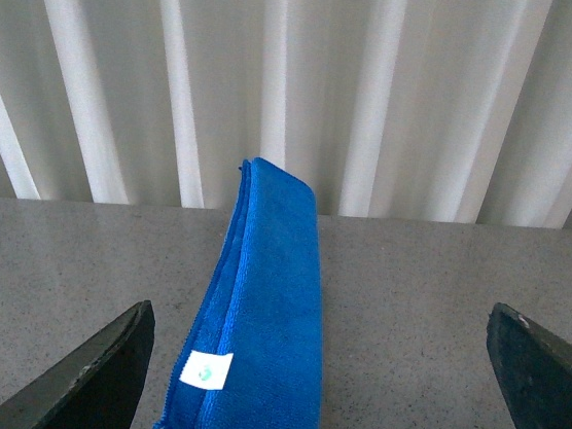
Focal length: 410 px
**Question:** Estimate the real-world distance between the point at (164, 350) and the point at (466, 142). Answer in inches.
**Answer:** 20.8 inches.

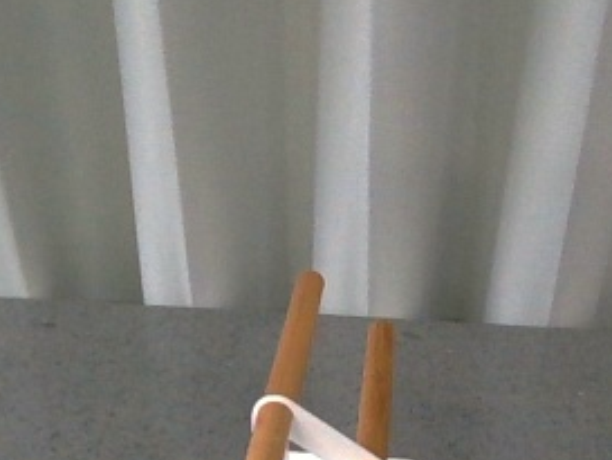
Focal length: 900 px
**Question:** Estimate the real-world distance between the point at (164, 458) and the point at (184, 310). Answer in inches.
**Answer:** 7.8 inches.

